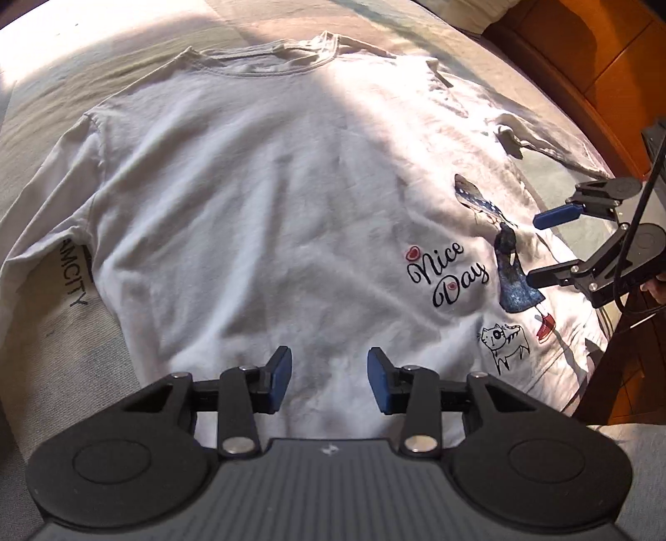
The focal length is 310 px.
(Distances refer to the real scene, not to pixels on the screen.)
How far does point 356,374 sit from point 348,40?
41.3 cm

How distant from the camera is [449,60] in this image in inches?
16.53

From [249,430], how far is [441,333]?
180mm

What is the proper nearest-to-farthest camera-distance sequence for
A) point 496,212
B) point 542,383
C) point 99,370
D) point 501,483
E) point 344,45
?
point 501,483 → point 99,370 → point 542,383 → point 496,212 → point 344,45

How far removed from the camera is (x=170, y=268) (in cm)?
18.3

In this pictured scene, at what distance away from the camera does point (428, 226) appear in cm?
24.6

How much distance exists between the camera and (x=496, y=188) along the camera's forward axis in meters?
0.295

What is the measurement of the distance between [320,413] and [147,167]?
220 mm

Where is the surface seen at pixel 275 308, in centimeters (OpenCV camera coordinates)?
(-3.4, 1.8, 19.2)

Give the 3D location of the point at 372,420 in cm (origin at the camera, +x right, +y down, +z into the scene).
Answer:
(2.7, 8.8, 17.9)

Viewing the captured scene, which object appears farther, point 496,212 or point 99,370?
point 496,212

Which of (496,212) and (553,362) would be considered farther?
(496,212)

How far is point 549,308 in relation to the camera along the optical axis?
25.7 cm

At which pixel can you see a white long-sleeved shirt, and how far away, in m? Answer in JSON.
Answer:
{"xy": [258, 200], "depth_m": 0.217}

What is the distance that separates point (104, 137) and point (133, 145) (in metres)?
0.039

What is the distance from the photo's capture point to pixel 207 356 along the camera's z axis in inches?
6.68

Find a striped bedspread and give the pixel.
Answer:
(63, 63)

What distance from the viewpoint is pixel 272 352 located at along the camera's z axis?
182 millimetres

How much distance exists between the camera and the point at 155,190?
19.9 cm
